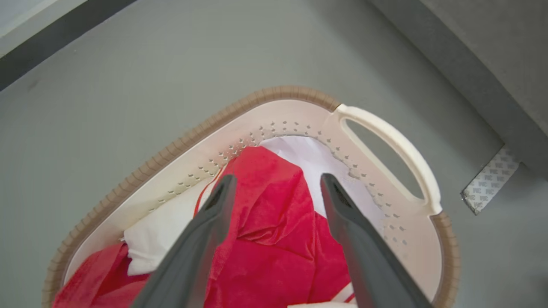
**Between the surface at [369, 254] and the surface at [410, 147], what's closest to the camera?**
The surface at [369, 254].

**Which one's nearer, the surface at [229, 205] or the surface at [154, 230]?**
The surface at [229, 205].

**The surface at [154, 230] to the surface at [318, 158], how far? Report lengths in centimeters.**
18.4 centimeters.

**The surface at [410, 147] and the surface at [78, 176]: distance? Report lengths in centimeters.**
45.0 centimeters.

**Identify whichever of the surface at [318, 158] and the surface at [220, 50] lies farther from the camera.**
The surface at [220, 50].

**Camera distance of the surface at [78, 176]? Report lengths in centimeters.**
32.3 centimeters.

